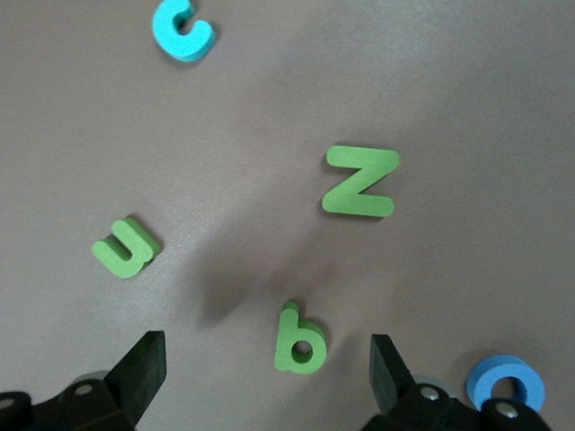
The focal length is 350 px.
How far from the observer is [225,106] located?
157 millimetres

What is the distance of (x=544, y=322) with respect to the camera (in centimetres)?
16.7

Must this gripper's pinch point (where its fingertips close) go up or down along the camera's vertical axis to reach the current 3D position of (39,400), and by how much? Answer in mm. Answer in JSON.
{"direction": "down", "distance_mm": 35}

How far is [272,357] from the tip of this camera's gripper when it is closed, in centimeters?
1.4

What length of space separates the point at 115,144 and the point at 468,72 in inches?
6.40

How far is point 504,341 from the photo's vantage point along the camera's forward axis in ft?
0.555

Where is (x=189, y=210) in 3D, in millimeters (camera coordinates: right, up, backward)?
(-48, 4, -165)

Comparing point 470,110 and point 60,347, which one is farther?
point 60,347

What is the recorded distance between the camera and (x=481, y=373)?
166mm

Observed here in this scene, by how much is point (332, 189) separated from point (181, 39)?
92 mm

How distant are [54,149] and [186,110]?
0.067m

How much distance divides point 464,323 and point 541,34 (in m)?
0.133

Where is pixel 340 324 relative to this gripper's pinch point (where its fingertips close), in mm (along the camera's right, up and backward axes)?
(35, 10, -7)

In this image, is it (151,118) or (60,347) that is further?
(60,347)

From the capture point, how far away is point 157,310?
0.571 feet

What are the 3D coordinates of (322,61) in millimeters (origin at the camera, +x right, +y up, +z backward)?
(14, 69, -152)

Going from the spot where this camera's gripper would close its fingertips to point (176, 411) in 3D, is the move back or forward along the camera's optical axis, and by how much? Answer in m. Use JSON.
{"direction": "forward", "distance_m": 0.019}

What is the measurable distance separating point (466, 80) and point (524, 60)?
0.98 inches

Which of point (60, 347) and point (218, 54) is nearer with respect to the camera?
point (218, 54)

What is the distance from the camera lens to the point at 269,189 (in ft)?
0.532

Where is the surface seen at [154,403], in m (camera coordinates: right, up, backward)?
(-0.072, -0.098, -0.183)

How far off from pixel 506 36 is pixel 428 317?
130 millimetres

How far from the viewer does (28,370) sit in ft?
0.599

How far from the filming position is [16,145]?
0.538ft

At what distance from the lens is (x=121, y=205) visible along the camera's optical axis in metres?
0.166
